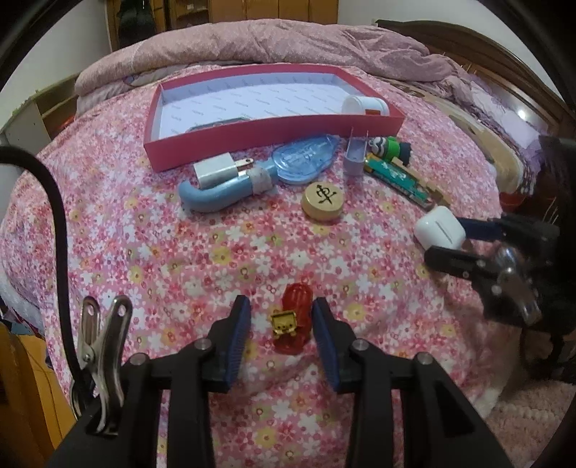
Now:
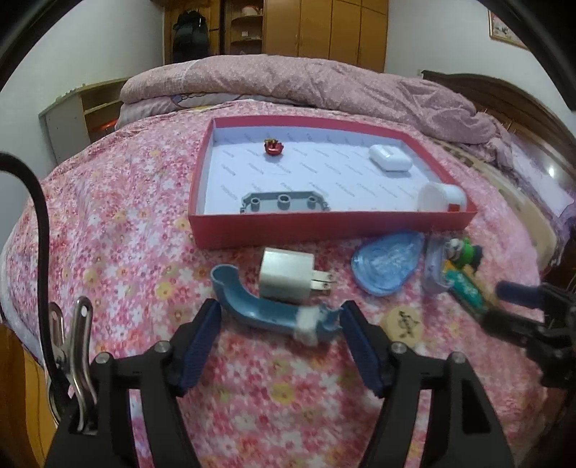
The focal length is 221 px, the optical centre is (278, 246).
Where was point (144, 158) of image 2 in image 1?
[108, 128]
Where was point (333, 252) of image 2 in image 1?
[259, 155]
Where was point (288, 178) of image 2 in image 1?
[223, 113]
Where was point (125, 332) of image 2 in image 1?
[103, 245]
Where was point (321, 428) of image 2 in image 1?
[259, 286]
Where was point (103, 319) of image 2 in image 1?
[86, 241]
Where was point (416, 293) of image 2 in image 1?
[339, 178]
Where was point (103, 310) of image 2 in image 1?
[86, 235]
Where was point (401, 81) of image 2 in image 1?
[346, 29]
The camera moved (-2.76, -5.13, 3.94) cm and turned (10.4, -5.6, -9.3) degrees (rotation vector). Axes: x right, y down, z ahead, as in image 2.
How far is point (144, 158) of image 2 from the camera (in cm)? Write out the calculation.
Match in image 1: (108, 128)
Lens distortion: too large to triangulate
Depth by eye ≈ 21.7 cm
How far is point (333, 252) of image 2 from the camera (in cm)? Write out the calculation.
Match in image 1: (259, 155)
Lens distortion: too large to triangulate
Depth by eye ≈ 15.5 cm
